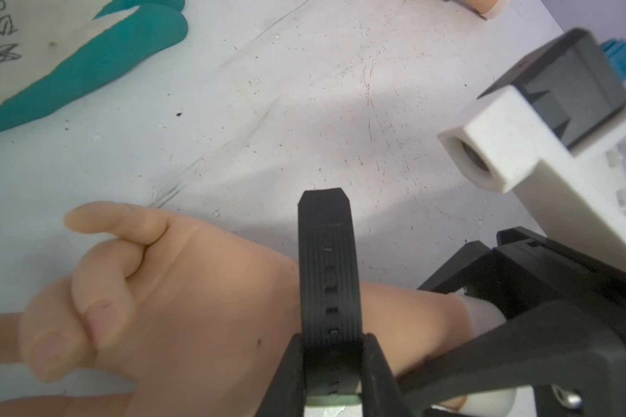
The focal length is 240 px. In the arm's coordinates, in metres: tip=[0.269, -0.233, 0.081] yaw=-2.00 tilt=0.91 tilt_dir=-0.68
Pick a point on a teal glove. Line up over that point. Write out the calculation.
Teal glove: pixel (69, 45)
Spot straight below the gripper: (335, 348)
Offset right in the image ≈ -0.155 m
Offset up in the image ≈ 0.153 m
Image right, in the arm's axes = (cos(yaw), sin(yaw)) = (cos(-2.00), sin(-2.00)) = (-0.416, -0.909)
Image up, in the arm's axes = (-sin(yaw), cos(yaw)) = (0.909, -0.416)
Move = offset right * image right + offset up * image up = -0.155 * (-0.416, -0.909) + 0.153 * (0.909, -0.416) = (0.204, 0.077) m
New position = tip + move = (0.269, -0.233) + (0.204, 0.077) = (0.473, -0.156) m
Length of the move = sqrt(0.204^2 + 0.077^2) = 0.218 m
Lined up to begin with (within 0.02 m)? 0.218 >= 0.02, so no
